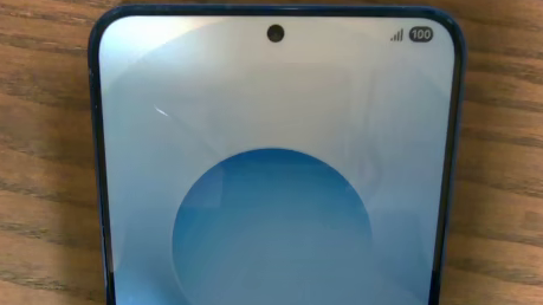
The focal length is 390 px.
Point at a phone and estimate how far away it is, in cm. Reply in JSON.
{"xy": [275, 109], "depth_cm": 7.7}
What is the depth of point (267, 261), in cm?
8.4
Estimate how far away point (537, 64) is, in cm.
9.0
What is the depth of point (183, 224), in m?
0.08
